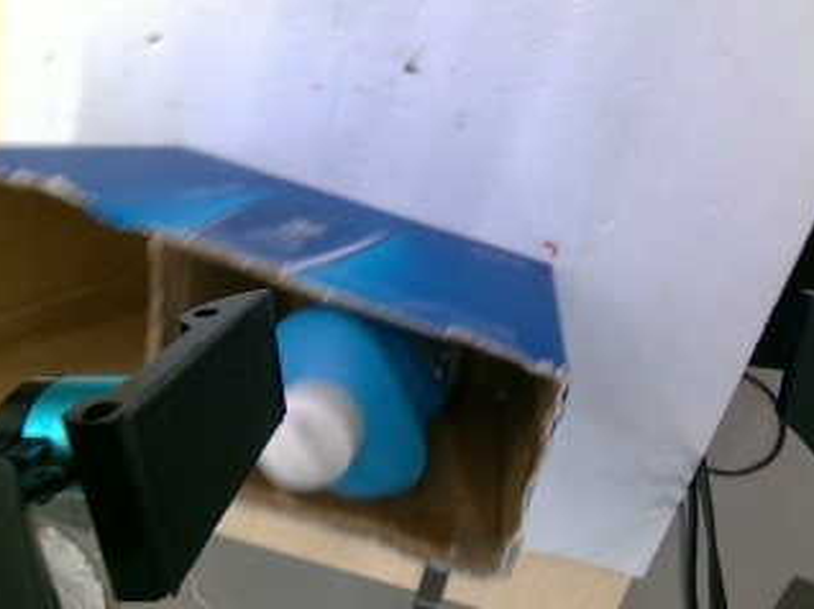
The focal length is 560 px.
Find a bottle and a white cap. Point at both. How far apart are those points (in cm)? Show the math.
Bottle: pixel (367, 374), depth ≈ 19.5 cm
White cap: pixel (311, 451), depth ≈ 17.8 cm
Offset in the image plane ≈ 2.7 cm
Depth offset = 19.5 − 17.8 = 1.7 cm
Distance = √(offset in the image plane² + depth offset²) = √(2.7² + 1.7²) = 3.2 cm
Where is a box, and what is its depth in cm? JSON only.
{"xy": [88, 231], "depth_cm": 30.2}
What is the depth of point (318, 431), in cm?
17.8
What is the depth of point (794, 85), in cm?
31.1
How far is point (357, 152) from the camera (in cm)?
33.9
